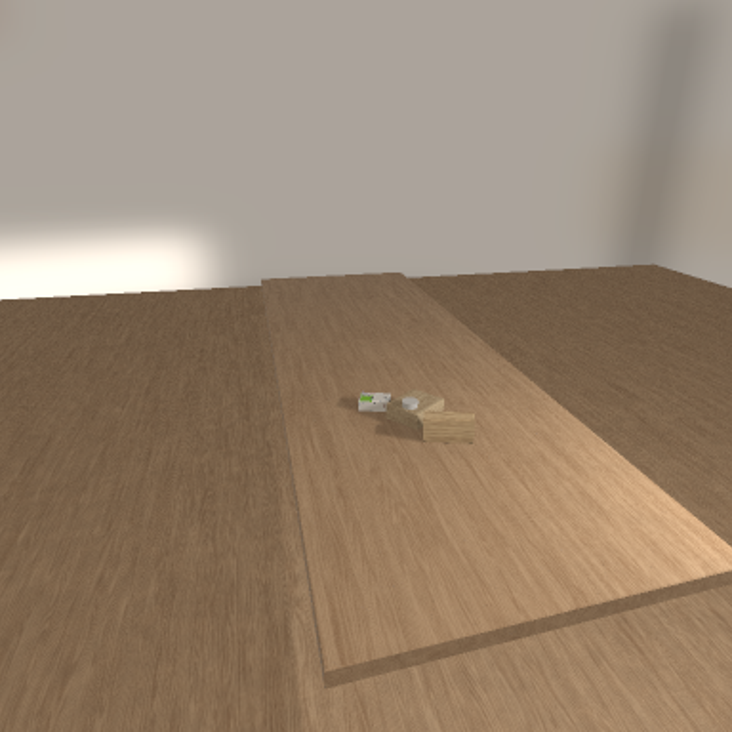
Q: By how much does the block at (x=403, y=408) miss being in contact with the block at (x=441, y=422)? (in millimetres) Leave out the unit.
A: 15
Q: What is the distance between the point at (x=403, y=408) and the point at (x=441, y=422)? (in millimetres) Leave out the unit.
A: 99
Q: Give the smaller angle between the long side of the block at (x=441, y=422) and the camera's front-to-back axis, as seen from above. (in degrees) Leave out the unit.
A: 82
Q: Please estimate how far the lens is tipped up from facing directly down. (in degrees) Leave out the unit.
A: 67
